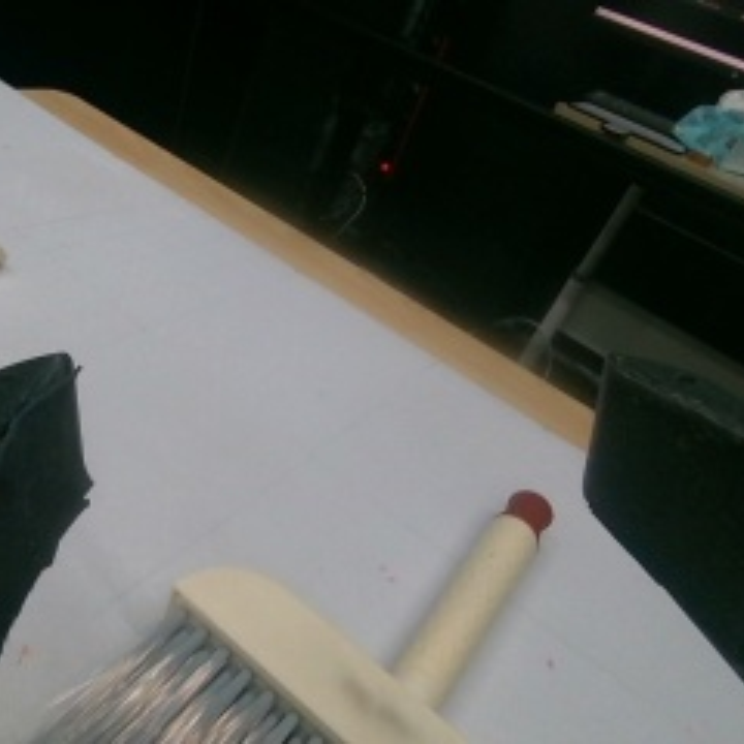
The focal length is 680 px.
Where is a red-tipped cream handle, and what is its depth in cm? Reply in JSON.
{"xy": [454, 630], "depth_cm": 24.8}
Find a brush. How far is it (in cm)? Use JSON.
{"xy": [246, 674], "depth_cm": 21.1}
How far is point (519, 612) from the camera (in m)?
0.29
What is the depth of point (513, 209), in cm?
173.2
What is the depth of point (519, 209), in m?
1.72
